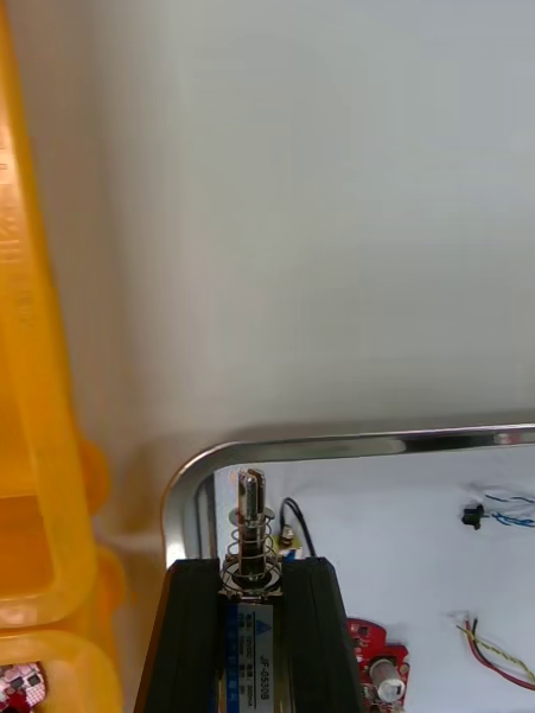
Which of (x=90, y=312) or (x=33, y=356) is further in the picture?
(x=90, y=312)

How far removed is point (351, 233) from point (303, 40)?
0.278 ft

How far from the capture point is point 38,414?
0.16 meters

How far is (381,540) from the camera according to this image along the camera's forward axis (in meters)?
0.27

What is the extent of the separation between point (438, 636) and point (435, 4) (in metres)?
0.34

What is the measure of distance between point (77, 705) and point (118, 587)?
0.198 ft

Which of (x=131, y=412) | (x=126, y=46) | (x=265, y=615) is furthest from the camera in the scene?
(x=131, y=412)

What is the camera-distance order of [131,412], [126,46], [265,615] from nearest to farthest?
[265,615] → [126,46] → [131,412]

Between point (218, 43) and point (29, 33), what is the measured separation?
7.8 cm

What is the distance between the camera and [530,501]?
0.28 m

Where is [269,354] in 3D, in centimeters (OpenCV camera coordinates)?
(0.1, -0.1, 23.4)

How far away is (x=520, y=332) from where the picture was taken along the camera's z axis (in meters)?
0.25

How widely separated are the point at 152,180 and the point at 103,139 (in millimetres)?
26

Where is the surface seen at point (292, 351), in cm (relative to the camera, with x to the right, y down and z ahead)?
(1.2, -0.2, 23.5)

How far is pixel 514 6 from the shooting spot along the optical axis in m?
0.20

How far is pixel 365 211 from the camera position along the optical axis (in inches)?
8.71

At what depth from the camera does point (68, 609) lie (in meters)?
0.18

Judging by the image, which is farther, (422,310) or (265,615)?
(422,310)

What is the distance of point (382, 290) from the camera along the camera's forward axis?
0.762 feet

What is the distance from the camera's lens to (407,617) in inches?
11.24

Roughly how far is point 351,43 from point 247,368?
15.4cm

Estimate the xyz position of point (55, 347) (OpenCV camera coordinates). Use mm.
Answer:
(-71, -3, 154)

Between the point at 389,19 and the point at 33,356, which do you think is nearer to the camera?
the point at 33,356
